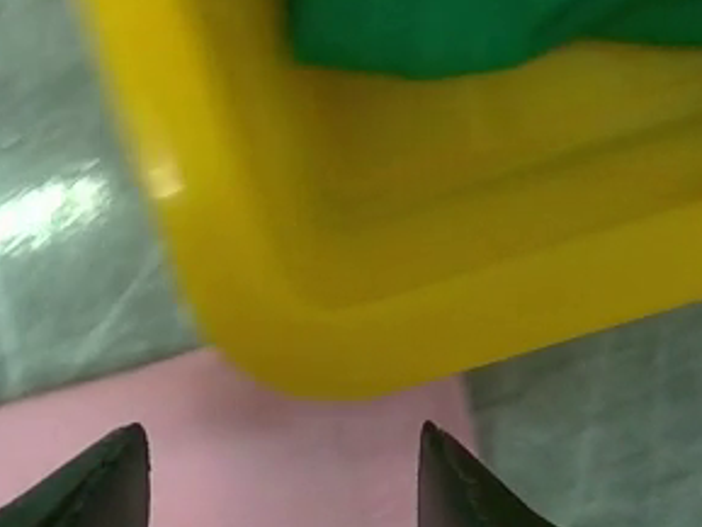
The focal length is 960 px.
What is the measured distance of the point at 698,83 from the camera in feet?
0.562

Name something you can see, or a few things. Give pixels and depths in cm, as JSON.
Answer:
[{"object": "tray", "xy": [567, 129], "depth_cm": 17.2}]

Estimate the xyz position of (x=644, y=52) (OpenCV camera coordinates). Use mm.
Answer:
(51, -36, 171)

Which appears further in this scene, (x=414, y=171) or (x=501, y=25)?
(x=414, y=171)

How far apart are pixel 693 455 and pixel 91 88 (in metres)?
0.133

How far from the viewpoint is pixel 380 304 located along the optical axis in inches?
4.50

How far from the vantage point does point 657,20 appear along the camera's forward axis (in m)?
0.157

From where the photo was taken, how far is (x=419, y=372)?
0.381 feet

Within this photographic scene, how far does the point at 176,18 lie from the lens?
4.27 inches

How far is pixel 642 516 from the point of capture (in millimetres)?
186

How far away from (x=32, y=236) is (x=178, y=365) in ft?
0.118

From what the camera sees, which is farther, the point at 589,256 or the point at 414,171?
the point at 414,171

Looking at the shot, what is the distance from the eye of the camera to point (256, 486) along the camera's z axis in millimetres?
183

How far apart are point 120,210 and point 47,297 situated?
0.071ft

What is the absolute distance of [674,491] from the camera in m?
0.186

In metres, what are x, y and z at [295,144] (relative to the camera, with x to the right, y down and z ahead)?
(-0.010, -0.020, 0.163)

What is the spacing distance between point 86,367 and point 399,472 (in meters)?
0.063
